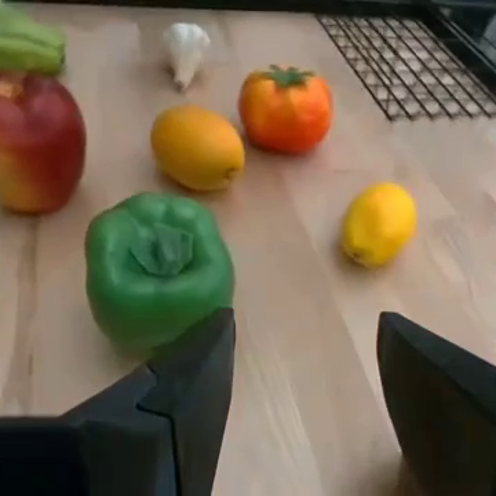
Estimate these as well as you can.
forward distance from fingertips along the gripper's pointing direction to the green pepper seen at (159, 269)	10 cm
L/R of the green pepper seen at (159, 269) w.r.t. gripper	left
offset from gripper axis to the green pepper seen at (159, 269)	6 cm to the left, then 3 cm down
